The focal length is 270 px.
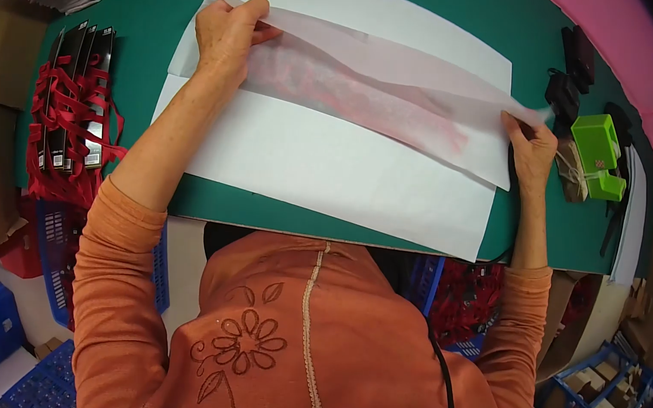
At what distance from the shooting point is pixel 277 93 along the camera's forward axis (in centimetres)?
26.7

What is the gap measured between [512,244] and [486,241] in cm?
6.5

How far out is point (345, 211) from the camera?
29.6cm

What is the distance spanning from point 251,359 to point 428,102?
0.320 metres

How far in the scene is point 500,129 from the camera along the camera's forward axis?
0.977 feet

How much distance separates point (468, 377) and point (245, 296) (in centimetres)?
22.5

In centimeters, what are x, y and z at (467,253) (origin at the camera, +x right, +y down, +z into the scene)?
(19.2, 6.3, 31.6)

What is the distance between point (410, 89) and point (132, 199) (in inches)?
12.09

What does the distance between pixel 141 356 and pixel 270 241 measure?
26.1cm

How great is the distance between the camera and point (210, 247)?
0.476 m

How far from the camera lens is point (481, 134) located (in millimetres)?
297

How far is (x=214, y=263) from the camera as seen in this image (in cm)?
36.6

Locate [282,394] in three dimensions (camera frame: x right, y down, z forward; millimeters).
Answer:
(-26, 121, 134)

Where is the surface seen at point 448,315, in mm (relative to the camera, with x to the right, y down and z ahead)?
(426, 368, 773)

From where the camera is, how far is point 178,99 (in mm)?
184

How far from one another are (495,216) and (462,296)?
23.48 inches

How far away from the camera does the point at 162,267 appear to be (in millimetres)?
1008

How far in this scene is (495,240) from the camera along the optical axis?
0.319 metres
